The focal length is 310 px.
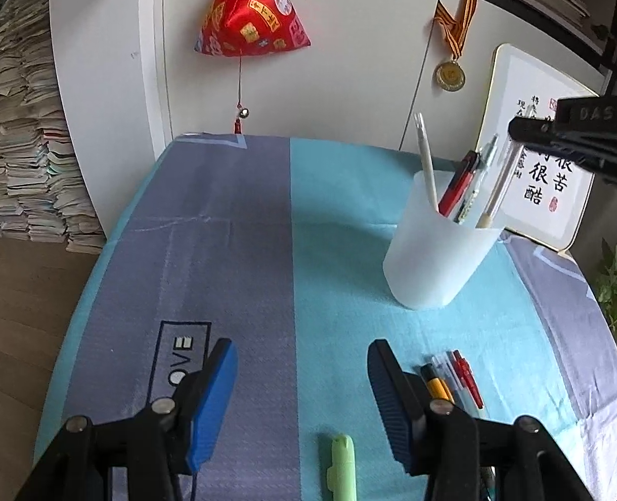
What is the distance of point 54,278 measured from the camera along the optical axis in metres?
0.81

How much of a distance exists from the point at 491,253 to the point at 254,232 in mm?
260

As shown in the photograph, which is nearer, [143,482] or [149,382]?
[143,482]

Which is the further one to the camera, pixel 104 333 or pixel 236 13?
pixel 236 13

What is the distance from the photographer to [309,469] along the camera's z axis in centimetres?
15.2

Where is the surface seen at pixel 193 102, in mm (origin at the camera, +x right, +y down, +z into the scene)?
(-244, -320, 578)

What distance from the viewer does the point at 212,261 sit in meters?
0.26

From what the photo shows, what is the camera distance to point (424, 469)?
6.0 centimetres

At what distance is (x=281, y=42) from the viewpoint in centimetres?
44.5

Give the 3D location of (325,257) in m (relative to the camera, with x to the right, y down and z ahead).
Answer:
(0.015, 0.006, 0.276)

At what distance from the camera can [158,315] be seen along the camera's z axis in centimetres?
21.3

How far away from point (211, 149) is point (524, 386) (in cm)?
44.4

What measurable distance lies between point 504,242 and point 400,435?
13.28 inches

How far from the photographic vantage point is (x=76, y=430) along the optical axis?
5.6 cm

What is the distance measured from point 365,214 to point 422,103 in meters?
0.42

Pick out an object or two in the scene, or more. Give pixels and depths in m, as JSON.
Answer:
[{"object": "white cup", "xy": [442, 246], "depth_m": 0.195}, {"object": "red pouch", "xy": [252, 14], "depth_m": 0.346}, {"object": "green pen", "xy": [342, 487], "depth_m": 0.138}, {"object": "medal", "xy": [450, 75], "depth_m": 0.516}]

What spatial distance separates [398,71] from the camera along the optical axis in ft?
1.74

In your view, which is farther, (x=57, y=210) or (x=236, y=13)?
(x=57, y=210)
